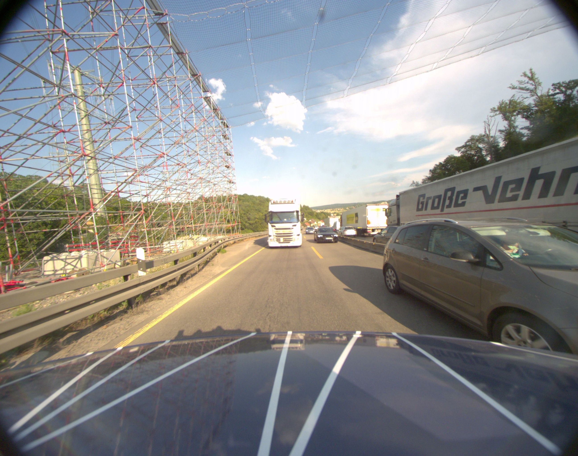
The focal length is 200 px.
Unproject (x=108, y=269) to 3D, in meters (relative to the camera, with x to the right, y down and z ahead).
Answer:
(-7.87, 1.69, 8.80)

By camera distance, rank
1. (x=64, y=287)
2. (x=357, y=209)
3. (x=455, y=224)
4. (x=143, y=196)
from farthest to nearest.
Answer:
1. (x=357, y=209)
2. (x=143, y=196)
3. (x=455, y=224)
4. (x=64, y=287)

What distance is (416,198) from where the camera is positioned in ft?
46.5

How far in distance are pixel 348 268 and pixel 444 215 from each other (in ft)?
25.6

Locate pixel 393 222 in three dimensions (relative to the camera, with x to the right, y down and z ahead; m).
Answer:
(8.99, -0.72, 17.72)

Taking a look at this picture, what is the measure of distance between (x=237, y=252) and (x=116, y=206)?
9.44 meters

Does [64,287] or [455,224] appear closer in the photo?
[64,287]

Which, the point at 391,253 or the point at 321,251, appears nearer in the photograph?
the point at 391,253

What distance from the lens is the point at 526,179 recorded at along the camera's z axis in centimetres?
742

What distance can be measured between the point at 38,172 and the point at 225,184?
72.2 ft

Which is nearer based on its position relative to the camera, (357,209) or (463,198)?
(463,198)

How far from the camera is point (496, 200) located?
8.58 metres

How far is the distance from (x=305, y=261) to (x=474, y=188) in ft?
28.4

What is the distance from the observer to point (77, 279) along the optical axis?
7.05 metres

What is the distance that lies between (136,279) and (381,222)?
24.2 metres

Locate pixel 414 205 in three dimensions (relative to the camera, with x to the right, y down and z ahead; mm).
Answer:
(8822, -1749, 14362)

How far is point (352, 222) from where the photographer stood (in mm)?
30198

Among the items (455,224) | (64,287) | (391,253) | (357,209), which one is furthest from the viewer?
(357,209)

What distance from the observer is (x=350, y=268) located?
7.79m

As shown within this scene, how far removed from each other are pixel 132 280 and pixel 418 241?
547cm

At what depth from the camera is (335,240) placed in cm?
1903

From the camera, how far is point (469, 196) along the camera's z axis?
32.3ft

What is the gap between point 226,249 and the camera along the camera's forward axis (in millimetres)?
16203
